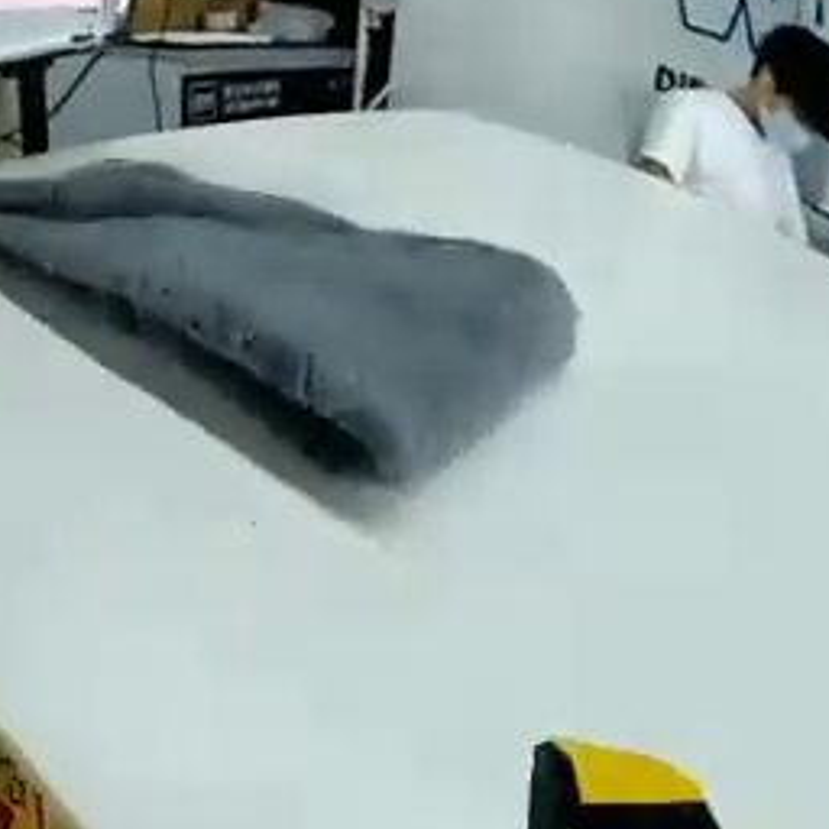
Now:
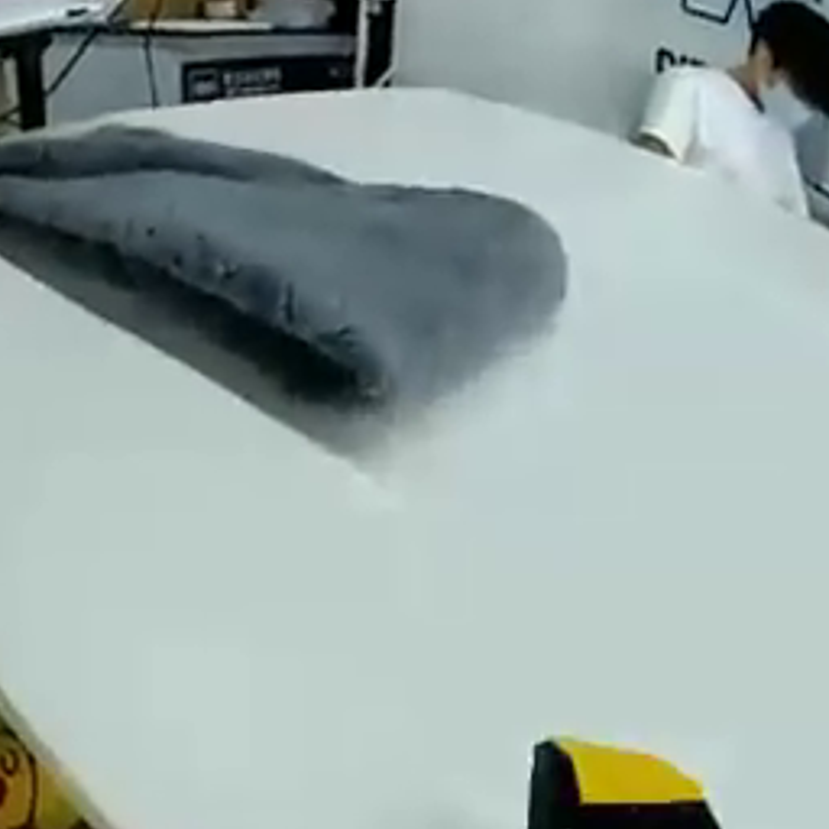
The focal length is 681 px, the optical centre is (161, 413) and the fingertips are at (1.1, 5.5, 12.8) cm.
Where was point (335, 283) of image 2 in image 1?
[351, 354]
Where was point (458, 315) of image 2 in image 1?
[471, 383]
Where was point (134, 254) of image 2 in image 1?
[150, 314]
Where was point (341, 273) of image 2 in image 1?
[355, 337]
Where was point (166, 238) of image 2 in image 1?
[183, 300]
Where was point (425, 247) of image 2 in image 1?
[438, 309]
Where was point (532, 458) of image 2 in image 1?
[541, 527]
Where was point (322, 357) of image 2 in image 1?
[340, 432]
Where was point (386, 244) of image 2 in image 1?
[400, 308]
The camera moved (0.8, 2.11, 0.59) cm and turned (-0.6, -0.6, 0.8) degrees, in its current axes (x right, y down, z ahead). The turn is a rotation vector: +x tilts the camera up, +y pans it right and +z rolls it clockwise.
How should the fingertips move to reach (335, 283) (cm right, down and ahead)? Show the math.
In image 1: (351, 354)
Lens distortion: small
Corrected for the turn = (351, 354) rotated by (0.6, 0.6, -0.8) degrees = (358, 344)
Disparity in y = 344 - 283 = 61 px
Pixels from centre = 344 - 413 = -69 px
Depth = (focal length · move down - pixels from centre · move ahead) / disparity = (681 · 2.11 - (-69) · 0.59) / 61 = (1436.91 - (-40.71)) / 61 = 1477.62 / 61 = 24.2 cm
Right of the camera ≈ 6.4 cm
Down from the camera ≈ -4.8 cm
From the fingertips = (right, down, depth) - fingertips = (6.4, -4.8, 24.2) - (1.1, 5.5, 12.8) = (5.3, -10.3, 11.4) cm
Between the fingers? no
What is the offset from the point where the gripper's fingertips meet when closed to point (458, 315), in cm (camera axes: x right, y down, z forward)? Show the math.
In image 1: (471, 383)
Lens distortion: too large to triangulate
Estimated depth ≈ 25.9 cm
Right of the camera ≈ 12.2 cm
Down from the camera ≈ -4.0 cm
From the fingertips = (right, down, depth) - fingertips = (12.2, -4.0, 25.9) - (1.1, 5.5, 12.8) = (11.1, -9.5, 13.1) cm
Between the fingers? no
